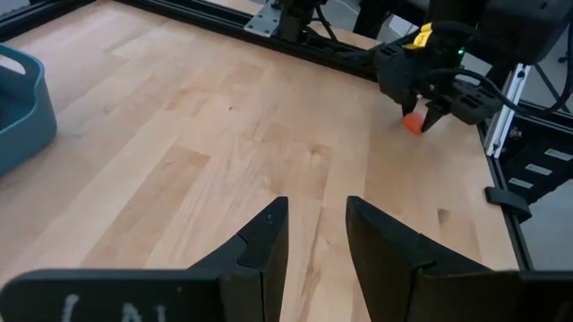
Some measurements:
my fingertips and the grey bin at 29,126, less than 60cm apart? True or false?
true
